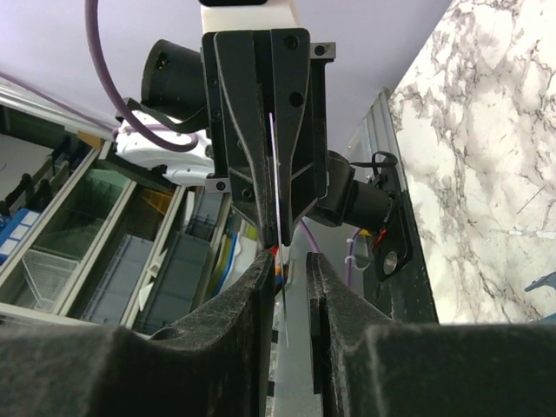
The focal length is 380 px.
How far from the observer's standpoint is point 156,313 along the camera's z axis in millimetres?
1998

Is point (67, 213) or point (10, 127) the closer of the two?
point (67, 213)

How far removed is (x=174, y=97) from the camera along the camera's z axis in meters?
0.29

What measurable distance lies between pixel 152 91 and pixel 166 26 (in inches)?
17.27

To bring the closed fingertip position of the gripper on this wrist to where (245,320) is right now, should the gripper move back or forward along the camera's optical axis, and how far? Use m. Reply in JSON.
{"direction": "back", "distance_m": 0.067}

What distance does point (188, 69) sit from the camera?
29.1 centimetres

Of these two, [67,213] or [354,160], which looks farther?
[67,213]

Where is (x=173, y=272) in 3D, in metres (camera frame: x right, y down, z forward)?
(-0.584, 0.360, 2.173)

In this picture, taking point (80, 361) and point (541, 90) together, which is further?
point (541, 90)

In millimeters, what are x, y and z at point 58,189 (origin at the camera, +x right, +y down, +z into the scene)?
(-1390, -119, 2505)

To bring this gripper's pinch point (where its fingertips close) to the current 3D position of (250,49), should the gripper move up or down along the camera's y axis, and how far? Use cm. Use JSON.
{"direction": "up", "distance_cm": 10.2}

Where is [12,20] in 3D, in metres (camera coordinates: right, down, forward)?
(-0.444, -0.316, 0.669)

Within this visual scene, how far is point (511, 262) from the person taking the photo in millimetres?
295

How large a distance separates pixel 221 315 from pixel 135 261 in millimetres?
2306

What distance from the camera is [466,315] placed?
0.33 metres

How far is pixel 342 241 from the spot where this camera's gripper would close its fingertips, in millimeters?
524

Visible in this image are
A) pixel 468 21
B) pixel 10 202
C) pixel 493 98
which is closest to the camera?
pixel 493 98

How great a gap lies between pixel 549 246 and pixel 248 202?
22.6cm

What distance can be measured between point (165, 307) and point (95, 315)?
336 mm

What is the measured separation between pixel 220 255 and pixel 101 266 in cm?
65.1

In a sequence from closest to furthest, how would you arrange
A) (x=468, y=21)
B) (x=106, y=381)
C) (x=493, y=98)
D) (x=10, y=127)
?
(x=106, y=381), (x=493, y=98), (x=468, y=21), (x=10, y=127)

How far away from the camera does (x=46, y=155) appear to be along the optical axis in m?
2.76

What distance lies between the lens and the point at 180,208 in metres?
2.61

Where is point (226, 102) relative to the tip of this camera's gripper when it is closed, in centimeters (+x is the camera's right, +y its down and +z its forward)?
(-3.4, -7.9, 6.6)

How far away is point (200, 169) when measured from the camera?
526 millimetres

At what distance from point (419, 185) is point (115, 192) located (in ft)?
8.02

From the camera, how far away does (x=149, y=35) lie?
673 millimetres
